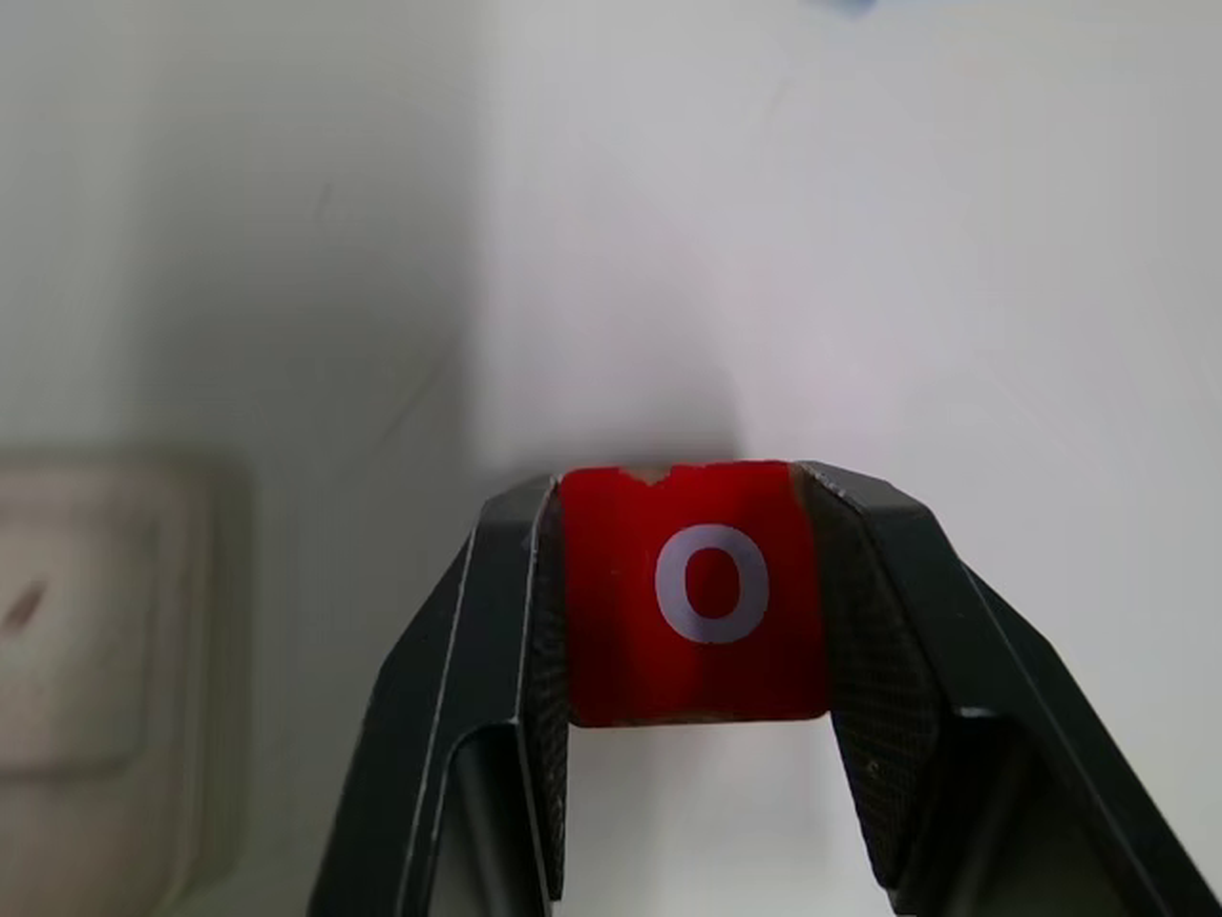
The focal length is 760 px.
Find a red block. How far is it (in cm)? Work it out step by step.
Location: (690, 558)
Edges: (687, 466), (700, 720)
Span in pixels = √((700 − 687)² + (720 − 466)²) = 254 px
Real span ≈ 3.0 cm
Distance from the camera = focal length × real span ÷ span in pixels = 760 × 3.0 ÷ 254 = 9.0 cm
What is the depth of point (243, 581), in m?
0.11
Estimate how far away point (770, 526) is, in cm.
9.2
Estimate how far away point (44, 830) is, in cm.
9.7
